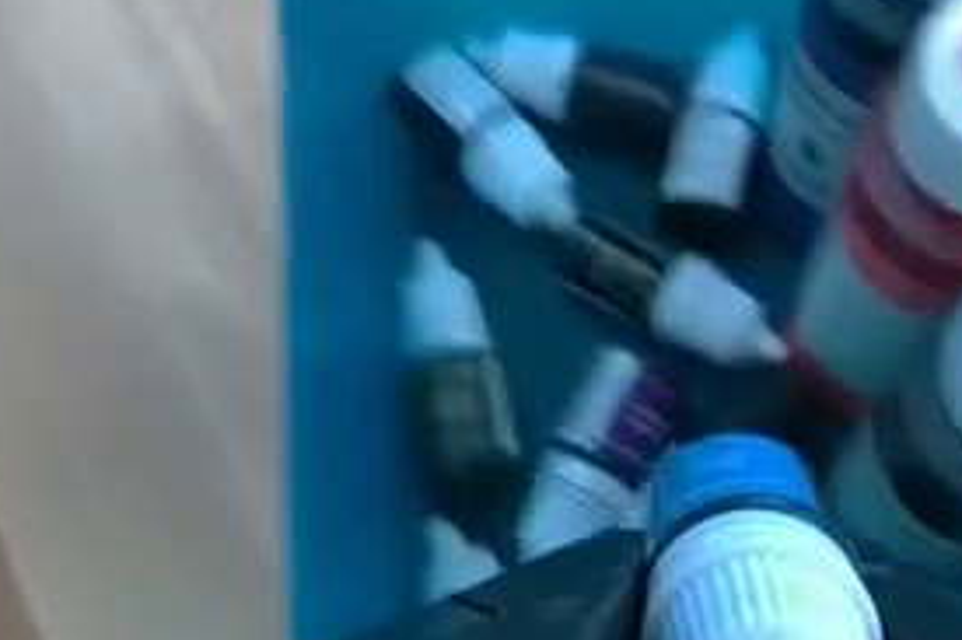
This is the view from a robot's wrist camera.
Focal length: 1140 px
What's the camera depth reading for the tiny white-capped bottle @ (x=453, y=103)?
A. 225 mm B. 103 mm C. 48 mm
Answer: A
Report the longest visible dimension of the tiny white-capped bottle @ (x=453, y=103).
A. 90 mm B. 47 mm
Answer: B
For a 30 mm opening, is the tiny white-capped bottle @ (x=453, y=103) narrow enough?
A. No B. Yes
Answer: B
